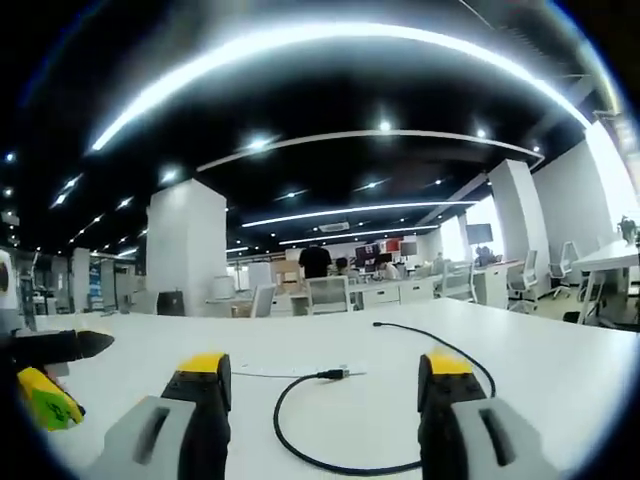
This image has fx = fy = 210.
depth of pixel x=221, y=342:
540 mm
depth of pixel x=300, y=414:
208 mm
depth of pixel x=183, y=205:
2471 mm
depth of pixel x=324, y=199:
5042 mm
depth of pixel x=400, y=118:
2413 mm
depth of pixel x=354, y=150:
3234 mm
